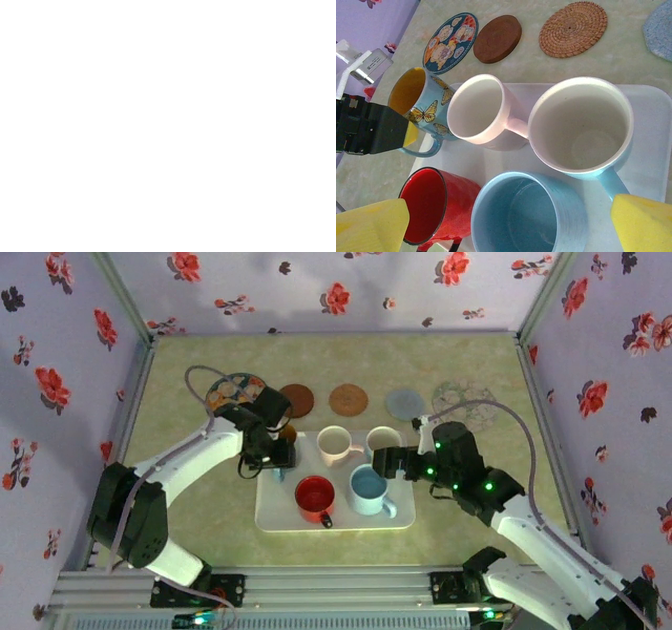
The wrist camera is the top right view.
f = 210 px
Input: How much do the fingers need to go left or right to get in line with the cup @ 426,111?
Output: Left: 110 mm.
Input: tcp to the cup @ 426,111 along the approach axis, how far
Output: 193 mm.
